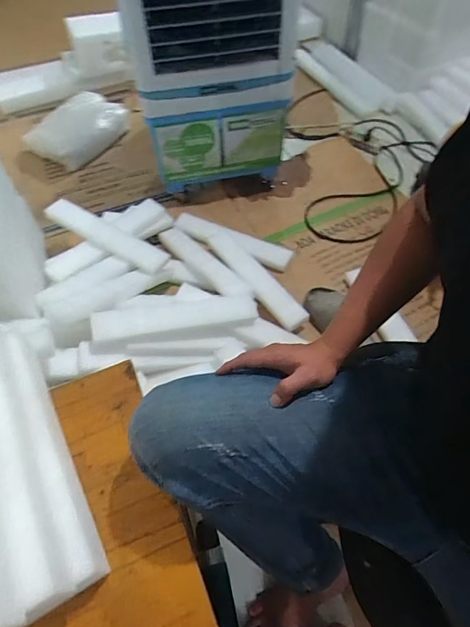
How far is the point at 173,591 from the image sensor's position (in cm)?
55.8

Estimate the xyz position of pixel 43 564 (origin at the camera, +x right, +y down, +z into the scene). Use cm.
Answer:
(-22.6, 29.7, 47.3)

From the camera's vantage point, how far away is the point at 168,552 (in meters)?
0.584

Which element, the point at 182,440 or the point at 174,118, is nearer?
the point at 182,440

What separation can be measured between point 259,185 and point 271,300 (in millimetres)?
523

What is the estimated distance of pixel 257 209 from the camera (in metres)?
1.469

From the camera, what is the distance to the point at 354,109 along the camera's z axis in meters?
1.853

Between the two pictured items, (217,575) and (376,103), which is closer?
(217,575)

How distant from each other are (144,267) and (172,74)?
0.540 meters

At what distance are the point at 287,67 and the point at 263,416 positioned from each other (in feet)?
3.607

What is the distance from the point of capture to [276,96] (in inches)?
48.81

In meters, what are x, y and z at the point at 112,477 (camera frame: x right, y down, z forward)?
(-0.197, 0.262, 0.641)

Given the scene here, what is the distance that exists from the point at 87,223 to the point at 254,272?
20.87 inches

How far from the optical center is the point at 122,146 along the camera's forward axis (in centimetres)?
174.1

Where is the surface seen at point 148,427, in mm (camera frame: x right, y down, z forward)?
(-106, 141, 494)

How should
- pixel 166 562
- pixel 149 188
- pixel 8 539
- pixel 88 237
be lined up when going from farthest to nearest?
pixel 149 188, pixel 88 237, pixel 166 562, pixel 8 539

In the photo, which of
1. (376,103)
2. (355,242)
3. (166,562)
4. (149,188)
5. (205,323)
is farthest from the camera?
(376,103)

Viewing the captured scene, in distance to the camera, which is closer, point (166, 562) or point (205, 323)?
point (166, 562)

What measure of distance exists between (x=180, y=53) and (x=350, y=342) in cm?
96.5

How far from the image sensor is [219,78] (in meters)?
1.156

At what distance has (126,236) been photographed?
1.219 m

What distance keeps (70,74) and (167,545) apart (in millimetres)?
2089

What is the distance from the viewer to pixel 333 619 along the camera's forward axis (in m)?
0.708
